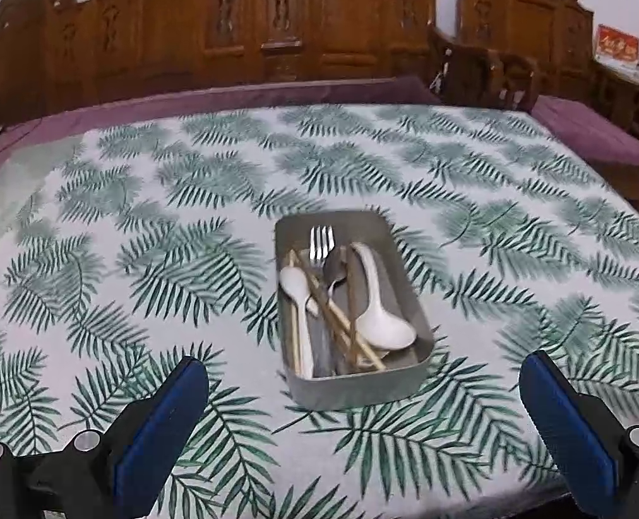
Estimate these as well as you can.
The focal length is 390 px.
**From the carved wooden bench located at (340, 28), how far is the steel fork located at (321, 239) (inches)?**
My estimate is 47.7 in.

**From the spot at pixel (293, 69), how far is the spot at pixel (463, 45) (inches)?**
My estimate is 25.1 in.

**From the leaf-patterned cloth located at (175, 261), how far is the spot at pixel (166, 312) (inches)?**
My estimate is 3.2 in.

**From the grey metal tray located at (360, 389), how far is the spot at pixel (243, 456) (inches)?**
My estimate is 4.3 in.

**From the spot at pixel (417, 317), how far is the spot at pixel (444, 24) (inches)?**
My estimate is 58.4 in.

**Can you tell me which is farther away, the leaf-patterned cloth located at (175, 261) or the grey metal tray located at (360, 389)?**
The leaf-patterned cloth is the farther one.

